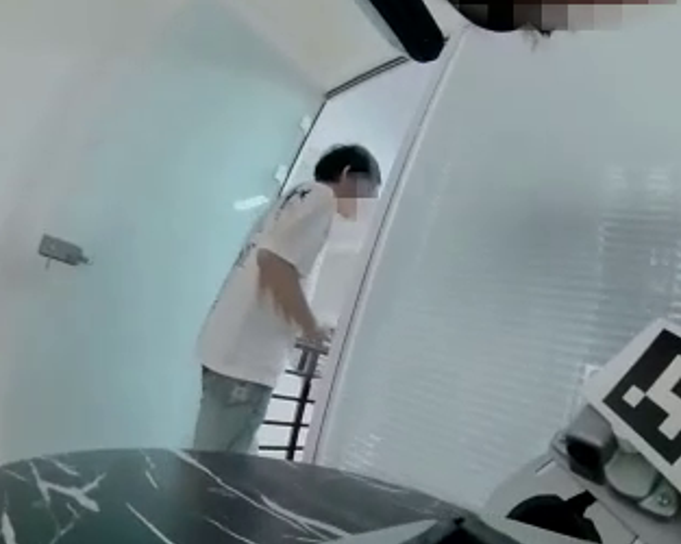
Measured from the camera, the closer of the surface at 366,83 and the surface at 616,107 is the surface at 616,107.
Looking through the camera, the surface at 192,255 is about 1.71 meters away.
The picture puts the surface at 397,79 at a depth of 1.72 meters.
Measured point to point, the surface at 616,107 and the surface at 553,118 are 0.17 meters apart.
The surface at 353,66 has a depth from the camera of 1.89 meters.
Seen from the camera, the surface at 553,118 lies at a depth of 0.75 meters.
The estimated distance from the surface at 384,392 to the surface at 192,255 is 1.29 meters.
